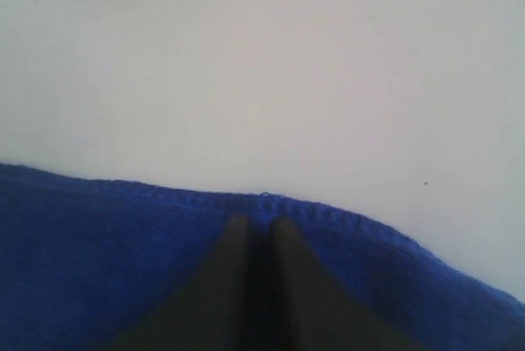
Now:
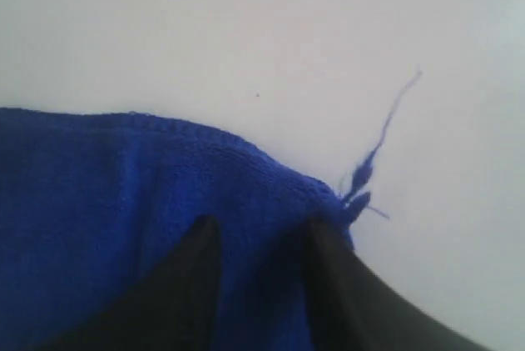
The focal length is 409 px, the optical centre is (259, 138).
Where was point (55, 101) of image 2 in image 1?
[180, 163]
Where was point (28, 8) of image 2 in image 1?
[157, 62]
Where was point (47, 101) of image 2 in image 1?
[172, 163]
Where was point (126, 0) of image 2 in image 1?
[266, 59]
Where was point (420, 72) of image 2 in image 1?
out of view
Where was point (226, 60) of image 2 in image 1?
[383, 129]
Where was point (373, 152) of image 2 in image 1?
out of view
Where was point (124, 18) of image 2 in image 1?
[262, 78]
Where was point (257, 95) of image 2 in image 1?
[424, 173]
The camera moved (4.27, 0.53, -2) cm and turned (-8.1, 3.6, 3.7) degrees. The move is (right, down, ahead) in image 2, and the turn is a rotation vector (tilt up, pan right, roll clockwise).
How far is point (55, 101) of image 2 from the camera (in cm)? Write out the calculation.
Same point in image 1: (180, 163)
Lens distortion: small
With the camera's turn undone = (180, 163) rotated by (8.1, -3.6, -3.7) degrees = (153, 111)
Parallax in x = 153 − 55 = 98 px
Pixels from centre = 153 − 259 = -106 px
Depth = (focal length × move right − pixels from centre × move ahead) / parallax = (409 × 4.27 − (-106) × (-2)) / 98 = (1746.43 − 212) / 98 = 1534.43 / 98 = 15.7 cm
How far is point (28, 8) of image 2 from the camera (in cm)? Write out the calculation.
Same point in image 1: (157, 62)
Lens distortion: small
With the camera's turn undone = (157, 62) rotated by (8.1, -3.6, -3.7) degrees = (118, 6)
Parallax in x = 118 − 28 = 90 px
Pixels from centre = 118 − 259 = -141 px
Depth = (focal length × move right − pixels from centre × move ahead) / parallax = (409 × 4.27 − (-141) × (-2)) / 90 = (1746.43 − 282) / 90 = 1464.43 / 90 = 16.3 cm
